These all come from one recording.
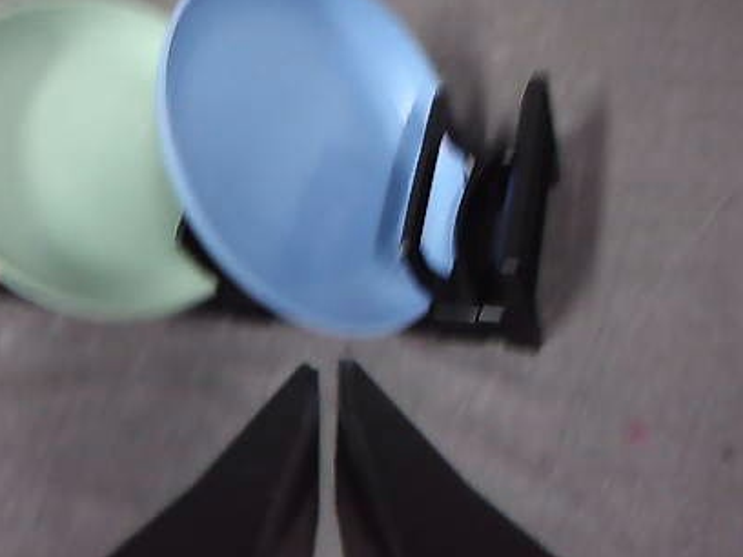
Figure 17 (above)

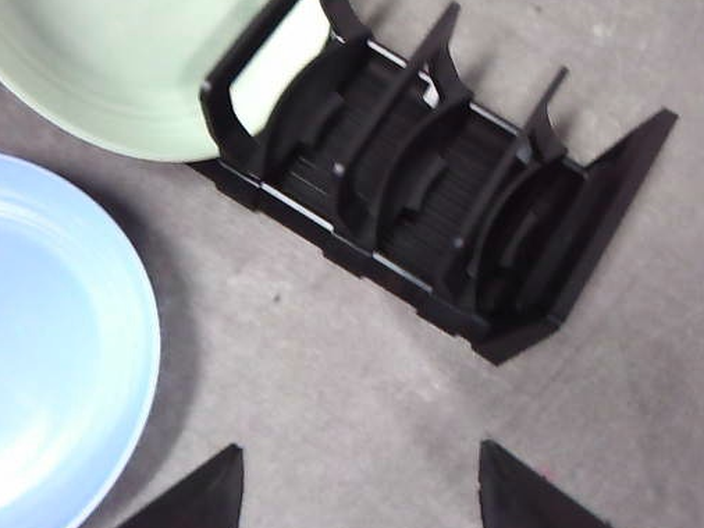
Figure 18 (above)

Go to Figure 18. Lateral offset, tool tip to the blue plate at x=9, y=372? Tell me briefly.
Probably 6.3 inches to the left.
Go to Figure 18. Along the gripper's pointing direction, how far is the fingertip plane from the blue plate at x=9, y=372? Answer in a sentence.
I'd say 6.1 inches.
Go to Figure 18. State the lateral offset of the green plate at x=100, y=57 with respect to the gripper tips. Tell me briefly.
For the green plate at x=100, y=57: 4.5 inches to the left.
